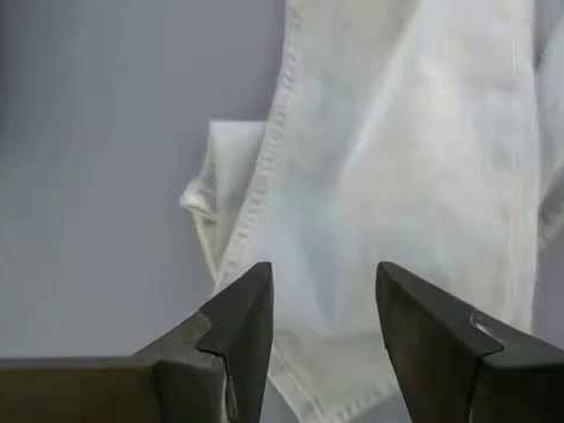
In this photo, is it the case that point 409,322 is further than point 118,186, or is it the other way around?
point 118,186

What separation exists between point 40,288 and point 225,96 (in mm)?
229

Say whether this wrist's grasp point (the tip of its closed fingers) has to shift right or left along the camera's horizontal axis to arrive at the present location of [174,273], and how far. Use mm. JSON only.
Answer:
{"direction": "left", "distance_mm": 103}

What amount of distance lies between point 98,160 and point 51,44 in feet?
0.387

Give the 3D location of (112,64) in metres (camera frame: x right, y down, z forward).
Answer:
(-0.152, -0.132, 0.341)

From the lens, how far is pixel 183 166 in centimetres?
32.9

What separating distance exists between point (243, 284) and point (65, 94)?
1.100 feet

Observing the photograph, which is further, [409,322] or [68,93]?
[68,93]

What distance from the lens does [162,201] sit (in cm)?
32.8

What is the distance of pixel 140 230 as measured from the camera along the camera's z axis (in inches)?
12.86

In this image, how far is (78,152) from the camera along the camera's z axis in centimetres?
33.6

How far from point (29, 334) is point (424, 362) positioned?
356 millimetres

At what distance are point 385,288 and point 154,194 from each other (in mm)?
273

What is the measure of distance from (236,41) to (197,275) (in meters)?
0.206

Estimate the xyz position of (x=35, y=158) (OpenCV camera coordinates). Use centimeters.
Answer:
(-21.7, -4.7, 33.8)

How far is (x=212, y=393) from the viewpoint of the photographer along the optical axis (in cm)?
5.2

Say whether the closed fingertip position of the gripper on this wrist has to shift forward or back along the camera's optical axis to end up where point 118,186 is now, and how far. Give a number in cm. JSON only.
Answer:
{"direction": "forward", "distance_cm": 22.2}

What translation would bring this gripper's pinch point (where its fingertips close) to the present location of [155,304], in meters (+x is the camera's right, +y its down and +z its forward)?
(-0.118, 0.058, 0.211)

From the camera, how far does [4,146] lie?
13.40 inches

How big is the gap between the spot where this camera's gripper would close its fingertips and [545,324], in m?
0.268

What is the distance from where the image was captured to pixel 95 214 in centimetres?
33.0

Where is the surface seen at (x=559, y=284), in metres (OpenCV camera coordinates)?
(0.219, 0.058, 0.292)

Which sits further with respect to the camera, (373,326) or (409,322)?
(373,326)

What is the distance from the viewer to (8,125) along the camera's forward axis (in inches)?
13.46

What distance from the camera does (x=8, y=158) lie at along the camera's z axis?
33.9cm
